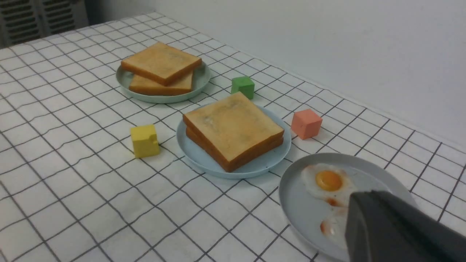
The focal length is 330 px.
How far should the jaws open to grab the pink cube at 306,122? Answer in inches. Answer in a sentence.
Answer:
The width of the pink cube at 306,122 is 2.1 inches.
How far should the jaws open to grab the yellow block at 144,141? Answer in inches. Answer in a sentence.
Answer:
The width of the yellow block at 144,141 is 1.4 inches.
Pick the farther one: the pink cube at 306,122 or the top slice at 161,63. Answer in a sentence.
Answer:
Ranking the pink cube at 306,122 and the top slice at 161,63 by depth, the farther comes out as the top slice.
Say which is nearer to the lens: the pale grey-green plate at 201,77 or the white grid-lined cloth at 99,206. Answer in a sentence.
Answer:
Looking at the pale grey-green plate at 201,77 and the white grid-lined cloth at 99,206, what sits nearer the lens is the white grid-lined cloth.
